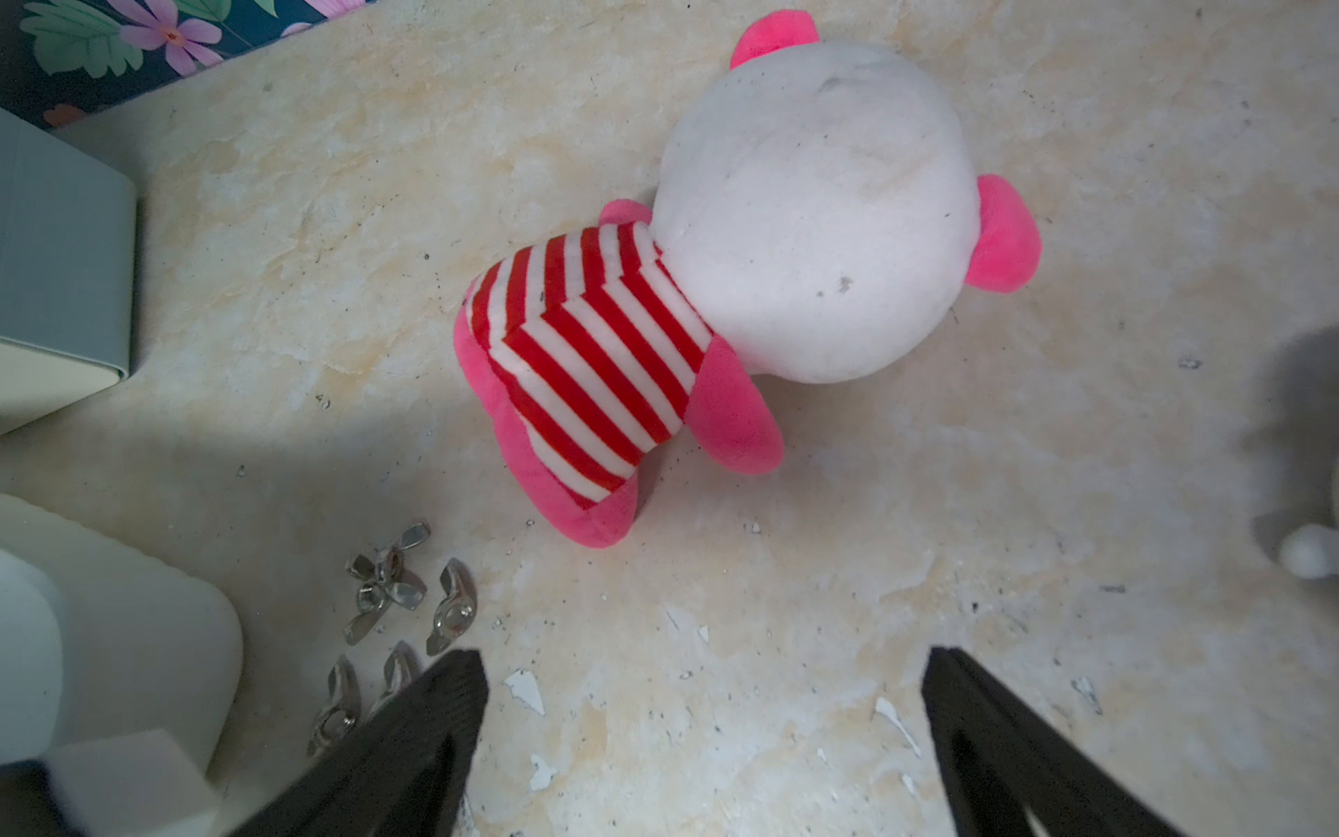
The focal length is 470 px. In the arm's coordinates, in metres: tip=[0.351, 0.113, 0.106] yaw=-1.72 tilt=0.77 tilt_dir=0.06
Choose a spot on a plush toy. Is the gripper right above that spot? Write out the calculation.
Plush toy: pixel (816, 239)
Going straight down, the gripper lands at: (734, 620)
Offset right in the image ≈ 0.034 m
Offset up in the image ≈ 0.103 m
Image right, in the arm's axes = (cos(yaw), sin(yaw)) = (cos(-1.72), sin(-1.72)) = (-0.149, -0.989)
Image up, in the arm's axes = (-sin(yaw), cos(yaw)) = (0.989, -0.149)
Move = offset right × image right + offset up × image up = 0.034 × (-0.149, -0.989) + 0.103 × (0.989, -0.149) = (0.097, -0.049) m
Target = tip + move = (0.351, 0.113) + (0.097, -0.049) = (0.448, 0.064) m
Length of the move = √(0.097² + (-0.049)²) = 0.109 m
Lined up (within 0.02 m)? 0.109 ≥ 0.02, so no
